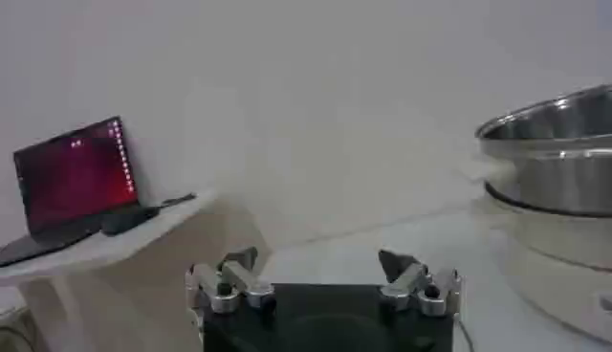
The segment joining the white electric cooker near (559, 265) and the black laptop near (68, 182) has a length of 104.9 centimetres.
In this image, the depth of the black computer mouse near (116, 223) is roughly 59.3 centimetres.
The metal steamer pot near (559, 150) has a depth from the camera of 27.9 centimetres.
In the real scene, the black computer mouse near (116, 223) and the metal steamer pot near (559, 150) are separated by 67.1 centimetres, point to point.
